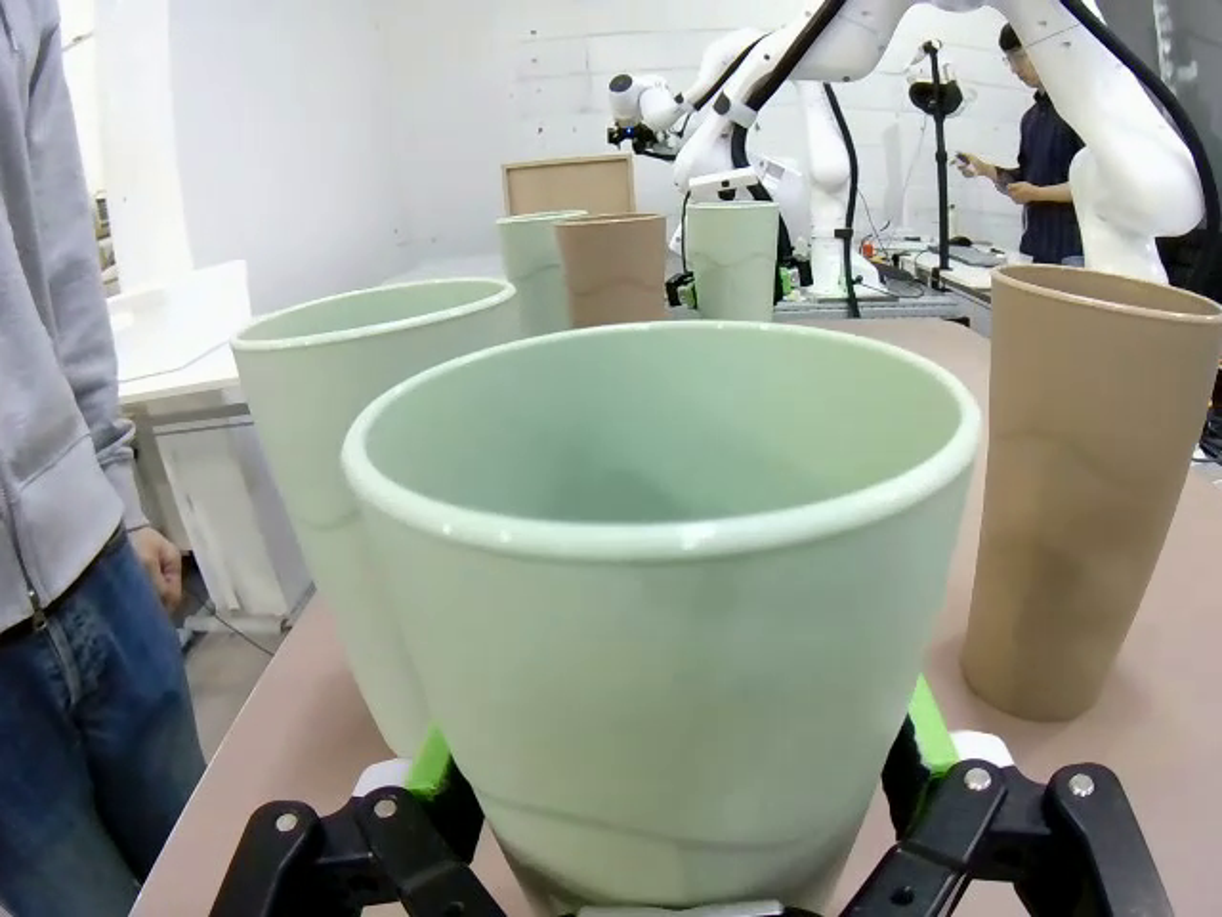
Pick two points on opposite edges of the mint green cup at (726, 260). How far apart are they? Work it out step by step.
Physical span ≈ 8.0 cm
Edge pixels: (690, 260), (776, 260)
Span in pixels = 776 − 690 = 86 px
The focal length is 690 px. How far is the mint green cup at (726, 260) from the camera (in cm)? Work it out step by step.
Depth = focal length × physical span ÷ span in pixels = 690 × 8.0 ÷ 86 = 64.2 cm
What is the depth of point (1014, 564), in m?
0.208
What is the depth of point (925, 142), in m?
2.908
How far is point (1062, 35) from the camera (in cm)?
51.0
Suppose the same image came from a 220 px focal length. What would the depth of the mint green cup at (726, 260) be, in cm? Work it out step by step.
Depth = focal length × physical span ÷ span in pixels = 220 × 8.0 ÷ 86 = 20.5 cm
